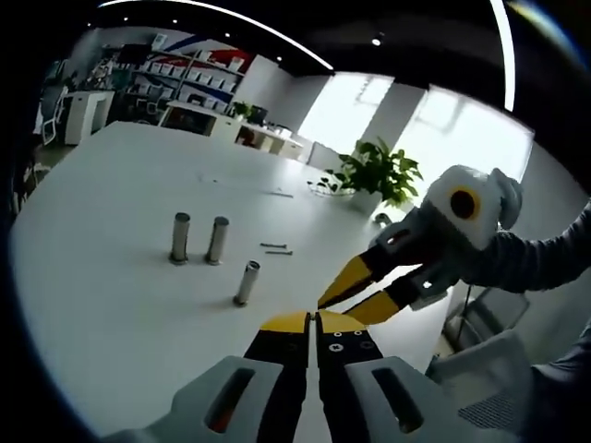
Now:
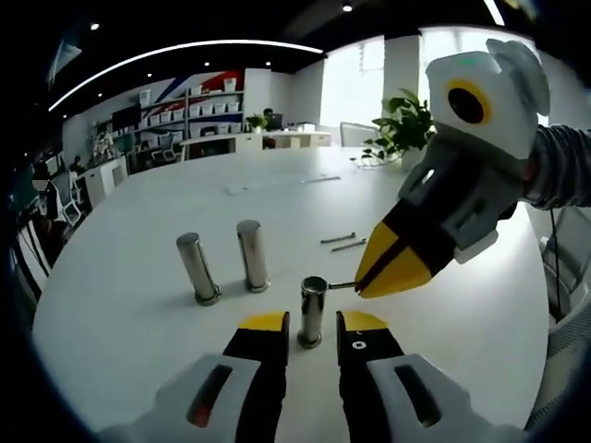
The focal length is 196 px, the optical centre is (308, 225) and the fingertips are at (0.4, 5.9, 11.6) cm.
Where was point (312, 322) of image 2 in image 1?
[245, 289]
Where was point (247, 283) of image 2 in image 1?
[206, 257]
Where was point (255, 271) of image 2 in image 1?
[215, 251]
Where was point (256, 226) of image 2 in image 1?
[226, 223]
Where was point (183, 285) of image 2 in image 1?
[158, 244]
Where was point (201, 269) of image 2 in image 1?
[183, 240]
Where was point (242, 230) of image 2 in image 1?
[218, 223]
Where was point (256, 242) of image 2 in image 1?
[223, 233]
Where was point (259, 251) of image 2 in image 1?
[223, 240]
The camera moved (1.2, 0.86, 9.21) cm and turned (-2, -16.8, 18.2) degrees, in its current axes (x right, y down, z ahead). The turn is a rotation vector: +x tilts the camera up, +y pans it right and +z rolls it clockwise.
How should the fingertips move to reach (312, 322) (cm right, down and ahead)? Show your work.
In image 1: (245, 289)
Lens distortion: small
Corrected for the turn = (245, 289) rotated by (2, 16.8, -18.2) degrees = (325, 286)
Disparity in y = 286 - 322 = -36 px
Pixels from centre = 286 - 225 = 61 px
Depth = (focal length * move down - pixels from centre * move ahead) / disparity = (196 * 0.86 - 61 * 9.21) / (-36) = (168.56 - 561.81) / (-36) = -393.25 / (-36) = 10.9 cm
Right of the camera ~ 0.2 cm
Down from the camera ~ 5.9 cm
Offset = (right, down, depth) - fingertips = (0.2, 5.9, 10.9) - (0.4, 5.9, 11.6) = (-0.2, 0.0, -0.7) cm
Is that point where the fingertips would close? yes
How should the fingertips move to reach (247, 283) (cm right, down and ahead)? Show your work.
In image 1: (206, 257)
Lens distortion: too large to triangulate
Estimated depth ~ 17.7 cm
Right of the camera ~ -5.9 cm
Down from the camera ~ 5.6 cm
Offset = (right, down, depth) - fingertips = (-5.9, 5.6, 17.7) - (0.4, 5.9, 11.6) = (-6.3, -0.3, 6.1) cm
Is that point where the fingertips would close? no
